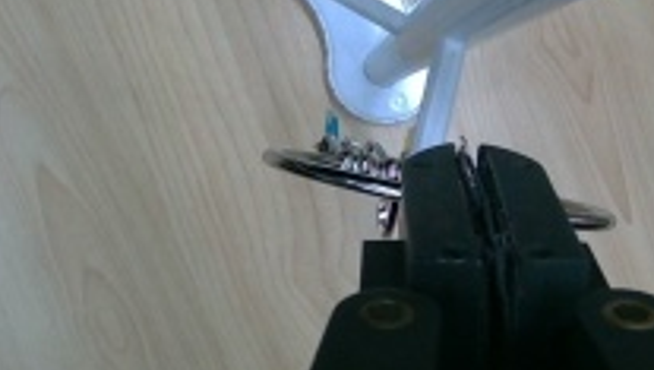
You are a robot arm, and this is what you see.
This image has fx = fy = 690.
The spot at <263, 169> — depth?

35.9 cm

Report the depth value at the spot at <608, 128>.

36.4 cm

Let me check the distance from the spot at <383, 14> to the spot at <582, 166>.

20.0 cm

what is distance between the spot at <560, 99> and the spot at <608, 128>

3.2 cm

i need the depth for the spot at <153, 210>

35.8 cm

